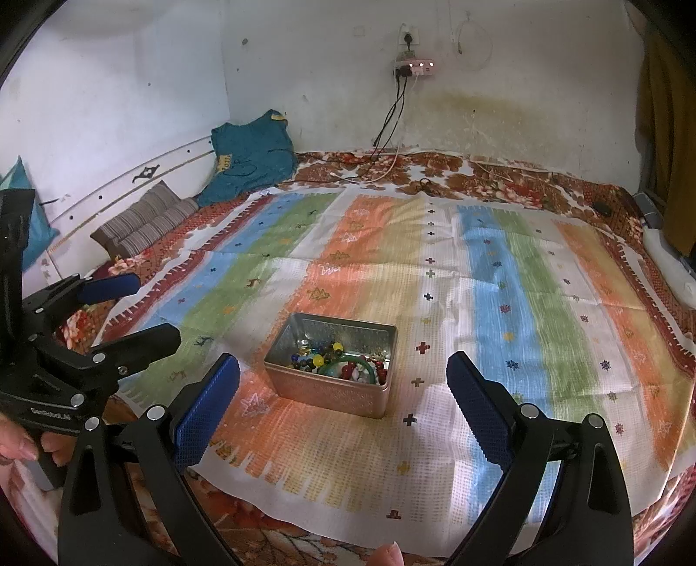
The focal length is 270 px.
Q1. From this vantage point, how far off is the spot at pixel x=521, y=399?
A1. I'd say 26.9 centimeters.

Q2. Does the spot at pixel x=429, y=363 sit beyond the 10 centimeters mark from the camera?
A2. yes

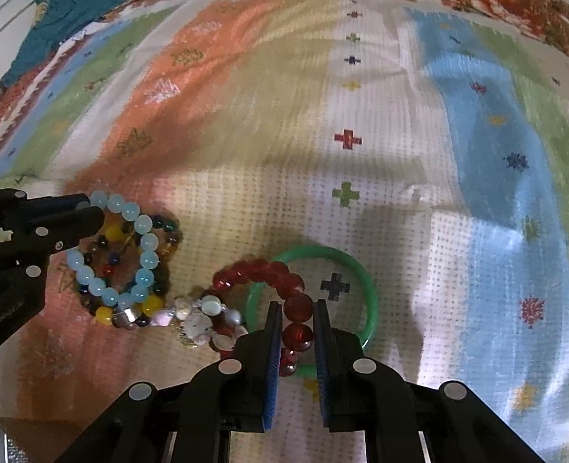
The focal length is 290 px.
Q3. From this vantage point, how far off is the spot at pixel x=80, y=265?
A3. I'd say 14.2 centimeters.

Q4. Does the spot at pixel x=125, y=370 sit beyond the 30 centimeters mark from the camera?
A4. no

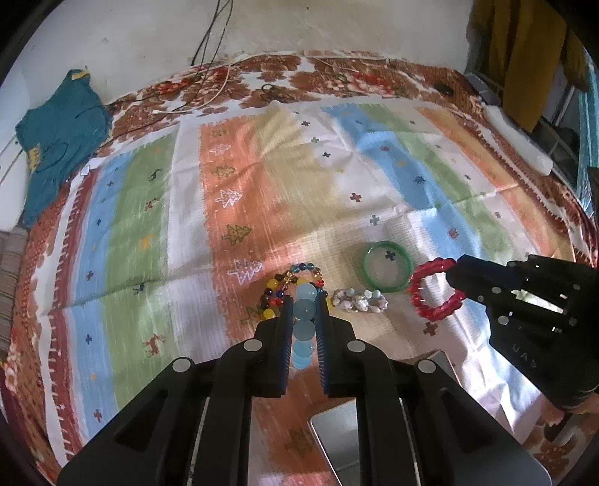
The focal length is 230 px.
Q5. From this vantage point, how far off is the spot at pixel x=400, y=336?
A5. I'd say 24.7 centimeters.

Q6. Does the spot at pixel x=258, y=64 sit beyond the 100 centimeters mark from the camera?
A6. no

